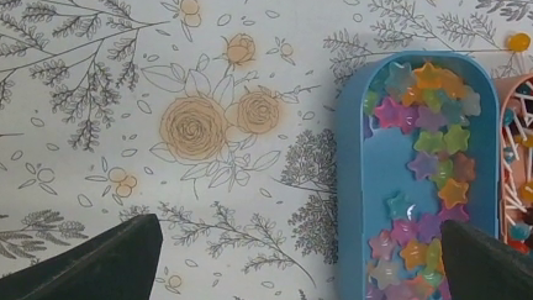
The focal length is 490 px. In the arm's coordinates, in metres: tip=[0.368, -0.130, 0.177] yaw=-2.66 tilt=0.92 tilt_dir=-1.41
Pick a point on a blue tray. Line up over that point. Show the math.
Blue tray: pixel (360, 215)
Spot straight below the gripper: (205, 196)
Gap right in the picture ≈ 0.084 m
Gap up in the picture ≈ -0.010 m
Picture right, in the arm's axes = (cos(yaw), sin(yaw)) = (cos(-2.66), sin(-2.66)) = (-0.886, -0.463)
Picture up, in the arm's axes = (-sin(yaw), cos(yaw)) = (0.463, -0.886)
Move = gap right × picture right + gap up × picture up = 0.084 × (-0.886, -0.463) + (-0.010) × (0.463, -0.886) = (-0.079, -0.030) m
Target = tip + move = (0.368, -0.130) + (-0.079, -0.030) = (0.289, -0.160) m
Distance to move = √((-0.079)² + (-0.030)²) = 0.085 m
Lined up to begin with (within 0.02 m)? 0.085 ≥ 0.02, so no
